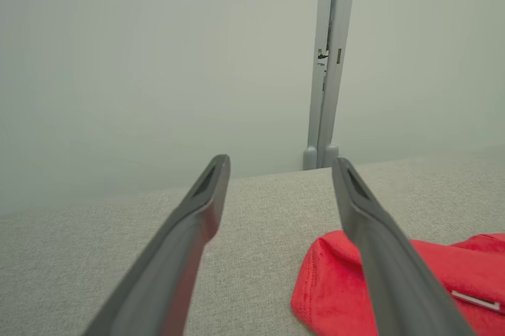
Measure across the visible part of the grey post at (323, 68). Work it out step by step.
True size ≈ 7.2 cm
Opposite edges: (313, 67), (342, 71)
Size in pixels = √((342 − 313)² + (71 − 67)²) = 29 px
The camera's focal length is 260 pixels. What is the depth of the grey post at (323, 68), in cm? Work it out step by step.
Depth = focal length × true size / size in pixels = 260 × 7.2 / 29 = 64.6 cm
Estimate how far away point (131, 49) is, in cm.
49.7
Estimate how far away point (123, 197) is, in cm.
34.9
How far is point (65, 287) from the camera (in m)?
0.222
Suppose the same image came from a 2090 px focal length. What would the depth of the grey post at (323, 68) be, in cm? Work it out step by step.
Depth = focal length × true size / size in pixels = 2090 × 7.2 / 29 = 518.9 cm
